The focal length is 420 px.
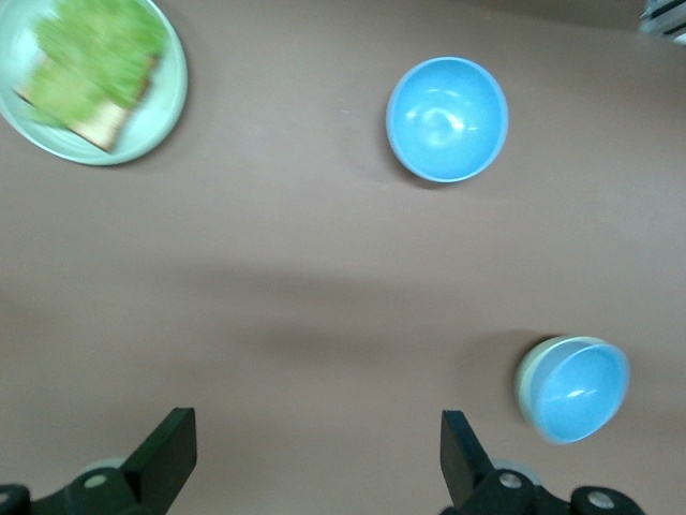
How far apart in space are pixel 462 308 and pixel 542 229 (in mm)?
148

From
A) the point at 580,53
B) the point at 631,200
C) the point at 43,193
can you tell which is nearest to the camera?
the point at 43,193

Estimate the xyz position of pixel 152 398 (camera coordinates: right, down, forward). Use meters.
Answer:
(-0.247, 0.174, 0.527)

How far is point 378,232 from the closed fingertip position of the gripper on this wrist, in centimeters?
37.8

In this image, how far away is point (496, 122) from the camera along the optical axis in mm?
481

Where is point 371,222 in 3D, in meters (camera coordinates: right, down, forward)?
(0.031, -0.050, 0.522)

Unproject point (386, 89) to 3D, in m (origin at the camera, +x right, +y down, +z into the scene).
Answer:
(0.048, -0.209, 0.502)

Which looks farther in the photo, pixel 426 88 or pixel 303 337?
pixel 303 337

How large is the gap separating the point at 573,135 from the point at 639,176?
0.108m

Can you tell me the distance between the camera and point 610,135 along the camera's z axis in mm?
534

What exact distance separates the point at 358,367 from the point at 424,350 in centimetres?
9.1

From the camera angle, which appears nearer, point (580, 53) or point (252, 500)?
point (580, 53)

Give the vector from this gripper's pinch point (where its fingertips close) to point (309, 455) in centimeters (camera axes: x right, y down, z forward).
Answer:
(-4.0, 19.8, 39.3)

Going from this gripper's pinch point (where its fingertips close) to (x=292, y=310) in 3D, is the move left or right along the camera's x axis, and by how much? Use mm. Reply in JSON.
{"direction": "left", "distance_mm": 59}

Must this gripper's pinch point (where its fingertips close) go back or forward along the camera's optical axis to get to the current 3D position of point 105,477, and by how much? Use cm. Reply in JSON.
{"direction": "back", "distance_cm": 5.9}

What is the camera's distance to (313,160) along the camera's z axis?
505mm

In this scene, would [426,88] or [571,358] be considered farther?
[571,358]

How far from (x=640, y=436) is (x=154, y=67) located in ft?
2.676

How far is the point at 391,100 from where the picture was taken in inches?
18.02

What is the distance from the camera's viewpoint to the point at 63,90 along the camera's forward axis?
0.435 meters

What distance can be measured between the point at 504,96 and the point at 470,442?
1.629 feet

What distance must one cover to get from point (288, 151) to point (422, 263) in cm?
21.8

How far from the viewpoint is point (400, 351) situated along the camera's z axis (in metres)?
0.550

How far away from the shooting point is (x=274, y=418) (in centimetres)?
54.5

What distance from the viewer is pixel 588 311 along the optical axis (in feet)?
1.865

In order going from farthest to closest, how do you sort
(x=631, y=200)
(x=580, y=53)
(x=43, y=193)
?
(x=631, y=200) → (x=580, y=53) → (x=43, y=193)

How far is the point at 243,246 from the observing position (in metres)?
0.512
